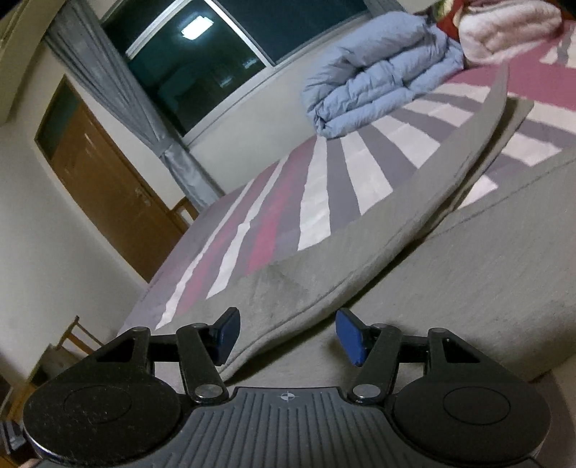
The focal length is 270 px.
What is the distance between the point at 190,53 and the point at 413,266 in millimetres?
1909

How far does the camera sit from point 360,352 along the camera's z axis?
9.2 centimetres

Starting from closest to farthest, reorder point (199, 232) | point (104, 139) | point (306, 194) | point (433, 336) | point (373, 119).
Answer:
point (433, 336), point (306, 194), point (373, 119), point (199, 232), point (104, 139)

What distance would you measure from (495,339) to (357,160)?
1.408ft

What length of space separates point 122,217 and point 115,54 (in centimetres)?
133.2

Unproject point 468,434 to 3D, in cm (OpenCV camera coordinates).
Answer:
(3.6, 3.7, 3.5)

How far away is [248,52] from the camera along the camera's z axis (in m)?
1.328

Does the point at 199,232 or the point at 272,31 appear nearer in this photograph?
the point at 199,232

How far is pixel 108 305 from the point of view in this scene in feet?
6.243

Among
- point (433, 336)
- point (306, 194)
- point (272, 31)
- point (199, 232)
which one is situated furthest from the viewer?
point (272, 31)

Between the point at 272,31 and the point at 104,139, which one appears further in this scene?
the point at 104,139

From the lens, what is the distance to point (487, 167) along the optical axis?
0.222 meters

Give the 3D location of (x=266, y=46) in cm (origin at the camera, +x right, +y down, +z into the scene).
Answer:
(-14.3, -126.2, 130.1)

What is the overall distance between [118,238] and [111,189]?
476 millimetres

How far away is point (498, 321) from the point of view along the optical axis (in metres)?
0.126

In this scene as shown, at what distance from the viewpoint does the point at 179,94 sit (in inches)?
59.11

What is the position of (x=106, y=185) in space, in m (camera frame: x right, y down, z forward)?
(-1.507, -0.533, 1.769)

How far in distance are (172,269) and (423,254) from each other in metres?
0.819

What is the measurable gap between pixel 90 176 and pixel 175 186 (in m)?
0.894

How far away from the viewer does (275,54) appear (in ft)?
4.354

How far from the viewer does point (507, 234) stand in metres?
0.158

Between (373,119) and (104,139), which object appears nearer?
(373,119)

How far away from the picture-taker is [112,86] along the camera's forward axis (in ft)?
4.147
